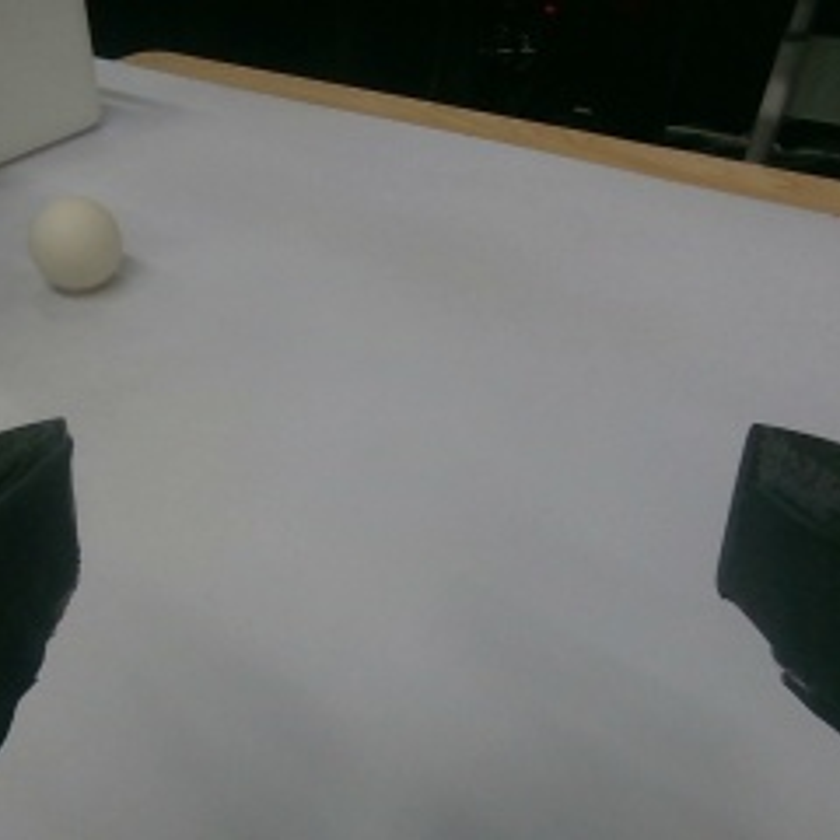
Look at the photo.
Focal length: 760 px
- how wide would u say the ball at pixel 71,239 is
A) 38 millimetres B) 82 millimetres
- A)
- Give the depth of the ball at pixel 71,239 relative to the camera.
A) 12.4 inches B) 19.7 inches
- A)
